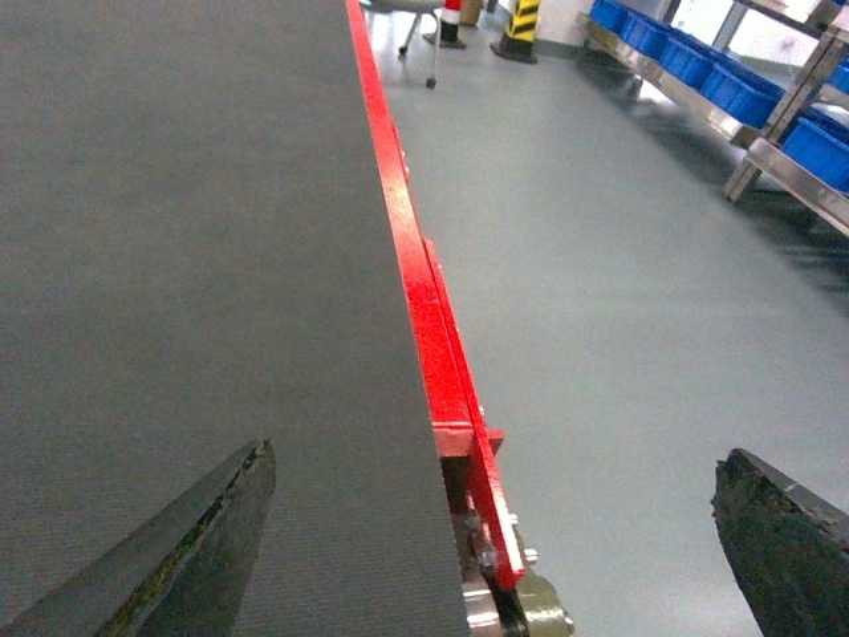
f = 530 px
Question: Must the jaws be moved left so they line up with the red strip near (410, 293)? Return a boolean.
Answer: true

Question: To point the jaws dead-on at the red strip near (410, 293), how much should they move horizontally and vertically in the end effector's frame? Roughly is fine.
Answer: left: 1 inch; down: 5 inches

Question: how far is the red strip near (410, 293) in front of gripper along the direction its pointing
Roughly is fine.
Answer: roughly 14 inches

